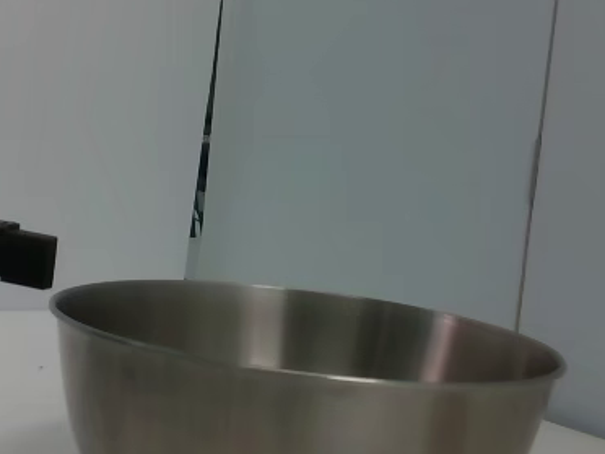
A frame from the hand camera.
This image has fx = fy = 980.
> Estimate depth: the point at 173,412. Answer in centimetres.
About 34.8 cm
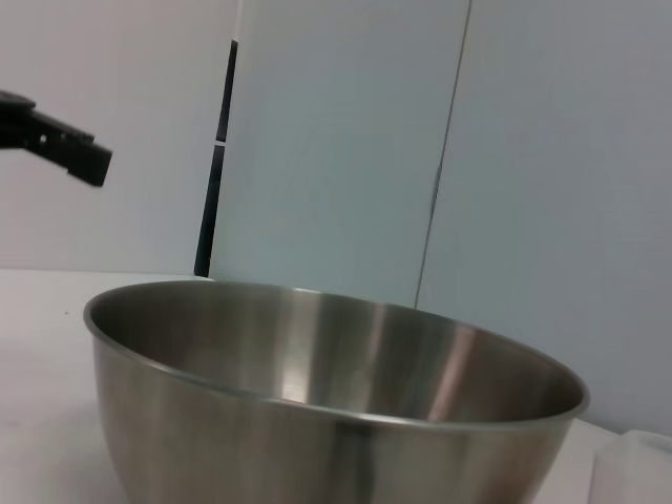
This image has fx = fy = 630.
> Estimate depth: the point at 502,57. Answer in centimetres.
About 63.0 cm
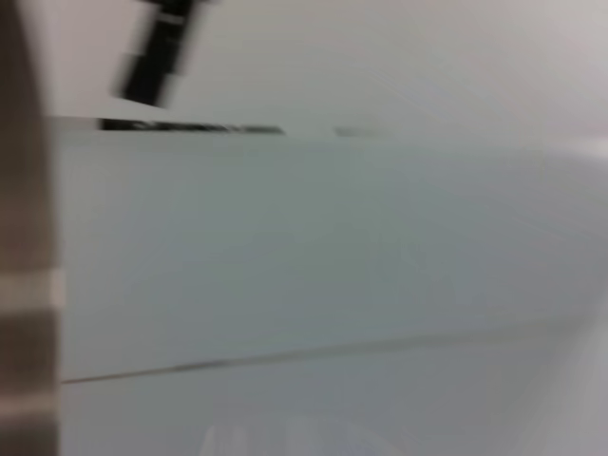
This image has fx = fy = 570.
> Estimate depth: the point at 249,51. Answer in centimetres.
About 77.3 cm
